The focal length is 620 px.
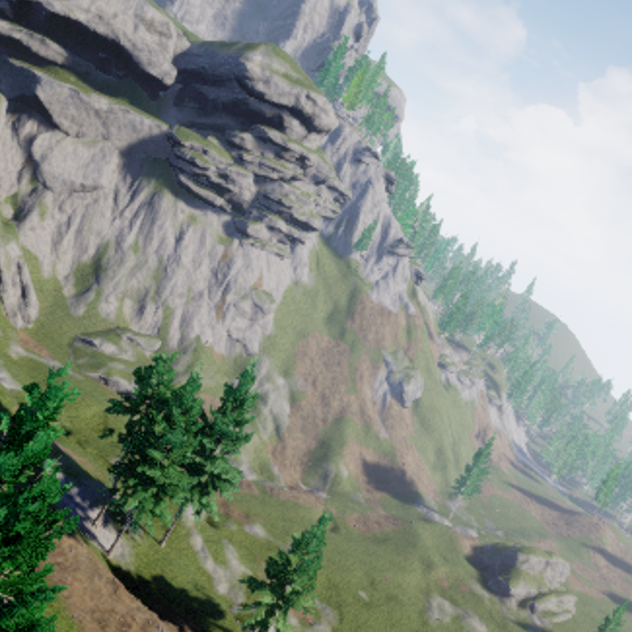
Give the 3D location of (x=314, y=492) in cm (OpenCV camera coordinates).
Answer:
(-16, 2206, 7883)

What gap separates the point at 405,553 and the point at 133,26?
72.3 metres

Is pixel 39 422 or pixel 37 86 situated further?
pixel 37 86

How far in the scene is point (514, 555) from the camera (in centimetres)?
7789

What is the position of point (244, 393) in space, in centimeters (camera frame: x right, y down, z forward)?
(-494, 533, 4344)

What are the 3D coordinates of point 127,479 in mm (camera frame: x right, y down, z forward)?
(-11153, 9641, 37567)

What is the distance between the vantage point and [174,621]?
39.7m

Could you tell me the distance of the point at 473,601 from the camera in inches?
2808

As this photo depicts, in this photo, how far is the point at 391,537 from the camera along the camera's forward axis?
247 feet

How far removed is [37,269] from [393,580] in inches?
2090

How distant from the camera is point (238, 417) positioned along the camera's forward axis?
4309 centimetres

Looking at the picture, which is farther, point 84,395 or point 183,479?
point 84,395

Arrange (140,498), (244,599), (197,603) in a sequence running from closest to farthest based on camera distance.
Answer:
(140,498) < (197,603) < (244,599)

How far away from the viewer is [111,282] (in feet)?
255

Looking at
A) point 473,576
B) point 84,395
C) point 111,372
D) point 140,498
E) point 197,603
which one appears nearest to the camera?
point 140,498

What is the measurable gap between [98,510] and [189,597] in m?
8.50

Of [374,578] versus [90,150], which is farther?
[90,150]

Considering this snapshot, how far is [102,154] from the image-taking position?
78574 mm

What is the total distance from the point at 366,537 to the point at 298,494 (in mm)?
9353

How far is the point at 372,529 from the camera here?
2977 inches

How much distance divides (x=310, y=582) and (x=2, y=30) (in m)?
70.6

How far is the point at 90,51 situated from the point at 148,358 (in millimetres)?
39834

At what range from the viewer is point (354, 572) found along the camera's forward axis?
6485 cm
